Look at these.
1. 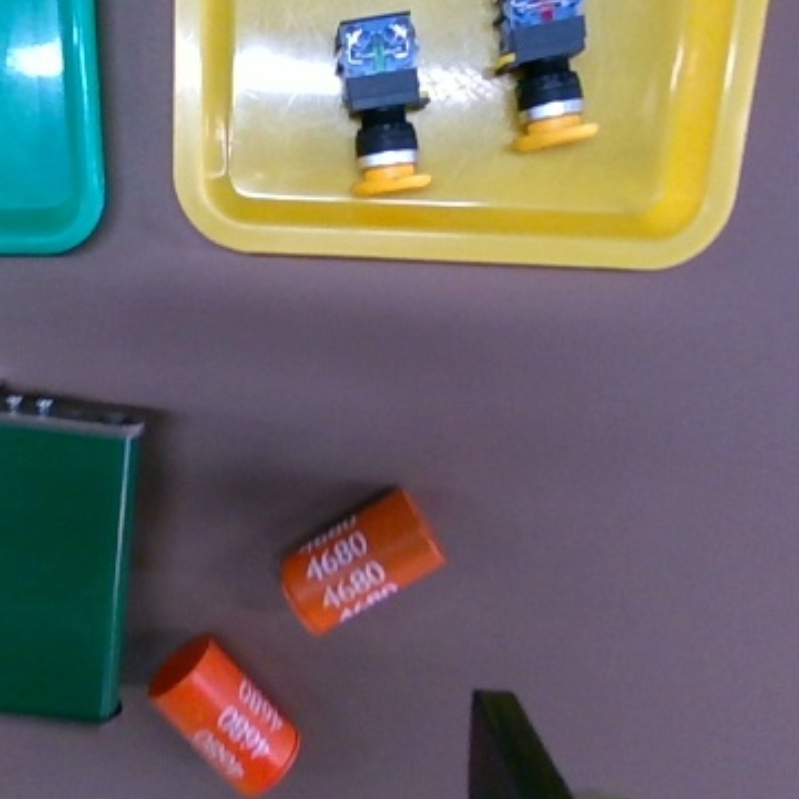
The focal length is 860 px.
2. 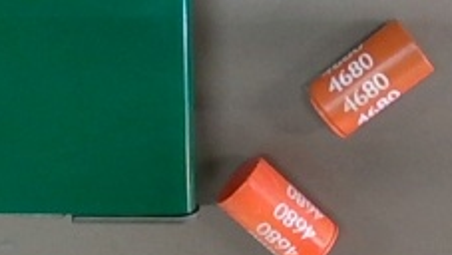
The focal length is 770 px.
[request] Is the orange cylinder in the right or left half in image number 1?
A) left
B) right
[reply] A
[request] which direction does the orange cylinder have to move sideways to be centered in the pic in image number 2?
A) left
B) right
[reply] A
